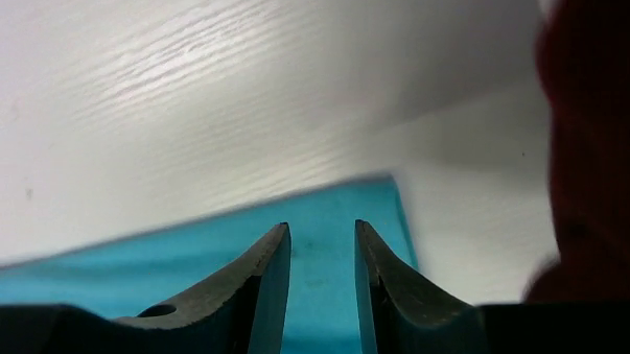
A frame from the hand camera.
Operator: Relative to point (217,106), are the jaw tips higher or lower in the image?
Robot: lower
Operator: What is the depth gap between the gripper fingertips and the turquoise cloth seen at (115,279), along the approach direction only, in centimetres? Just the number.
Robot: 2.2
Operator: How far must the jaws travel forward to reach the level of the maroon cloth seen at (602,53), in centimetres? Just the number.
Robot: 5.1
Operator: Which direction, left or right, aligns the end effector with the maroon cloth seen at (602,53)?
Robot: right
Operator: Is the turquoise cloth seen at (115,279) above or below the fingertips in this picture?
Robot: below
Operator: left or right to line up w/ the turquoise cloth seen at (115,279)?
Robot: left
